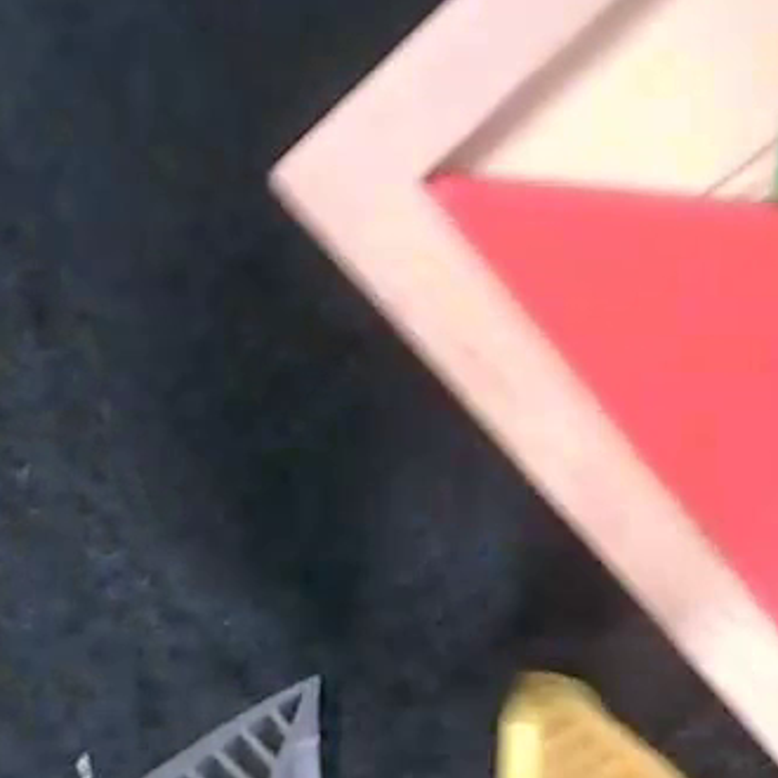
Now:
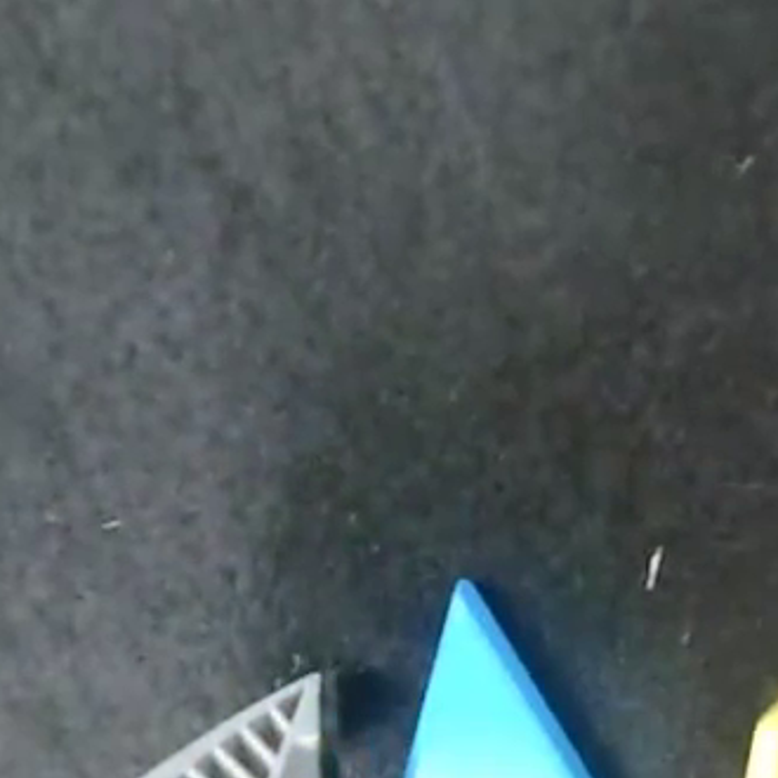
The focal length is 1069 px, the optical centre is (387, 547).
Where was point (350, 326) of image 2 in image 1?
out of view
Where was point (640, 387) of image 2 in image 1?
[19, 648]
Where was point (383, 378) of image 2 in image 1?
out of view
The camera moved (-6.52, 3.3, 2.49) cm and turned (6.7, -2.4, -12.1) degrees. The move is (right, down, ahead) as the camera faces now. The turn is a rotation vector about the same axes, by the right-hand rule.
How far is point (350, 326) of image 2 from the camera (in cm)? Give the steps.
Same point in image 1: out of view, so can't triangulate
Estimated depth: about 10.3 cm
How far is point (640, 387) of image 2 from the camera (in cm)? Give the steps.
Same point in image 1: (19, 648)
Lens distortion: small
With the camera's turn undone = (19, 648) rotated by (-6.7, 2.4, 12.1) degrees = (37, 697)
Parallax in x = 37 - 640 = -603 px
Pixels from centre = 37 - 387 = -350 px
Depth = (focal length * move right - pixels from centre * move ahead) / parallax = (1069 * (-6.52) - (-350) * 2.49) / (-603) = (-6969.88 - (-871.5)) / (-603) = -6098.38 / (-603) = 10.1 cm
